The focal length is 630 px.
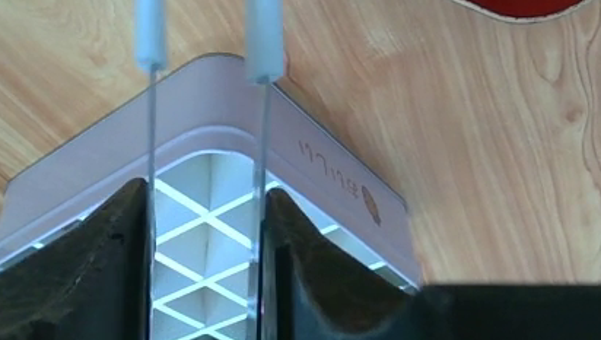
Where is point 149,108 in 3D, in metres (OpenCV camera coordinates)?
(-0.070, -0.028, 0.281)

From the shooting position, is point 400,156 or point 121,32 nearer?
point 121,32

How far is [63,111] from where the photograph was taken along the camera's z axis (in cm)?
30.7

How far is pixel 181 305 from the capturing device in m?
0.368

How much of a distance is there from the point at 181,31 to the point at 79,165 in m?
0.088

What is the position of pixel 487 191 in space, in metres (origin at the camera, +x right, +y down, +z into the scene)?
(0.109, 0.012, 0.387)

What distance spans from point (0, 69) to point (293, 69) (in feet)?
0.458

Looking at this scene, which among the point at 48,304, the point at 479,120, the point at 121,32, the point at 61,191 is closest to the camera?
the point at 48,304

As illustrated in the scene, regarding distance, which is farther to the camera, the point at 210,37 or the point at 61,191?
the point at 61,191

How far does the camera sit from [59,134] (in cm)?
32.1

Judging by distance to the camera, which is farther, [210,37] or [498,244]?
[498,244]

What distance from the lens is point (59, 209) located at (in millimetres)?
295

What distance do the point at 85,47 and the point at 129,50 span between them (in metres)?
0.020

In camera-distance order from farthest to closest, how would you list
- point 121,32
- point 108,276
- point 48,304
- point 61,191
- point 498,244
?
point 498,244, point 61,191, point 121,32, point 108,276, point 48,304

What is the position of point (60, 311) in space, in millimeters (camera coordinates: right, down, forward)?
(-29, 17, 75)

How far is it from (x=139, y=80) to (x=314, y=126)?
0.300 feet

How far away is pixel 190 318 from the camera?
0.381 m

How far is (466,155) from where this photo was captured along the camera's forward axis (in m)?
0.358

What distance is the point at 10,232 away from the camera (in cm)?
31.5

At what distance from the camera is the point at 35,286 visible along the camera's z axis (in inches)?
3.26

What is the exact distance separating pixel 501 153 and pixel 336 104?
0.103 m

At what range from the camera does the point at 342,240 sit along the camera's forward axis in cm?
31.6

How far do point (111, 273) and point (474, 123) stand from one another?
26.5 cm
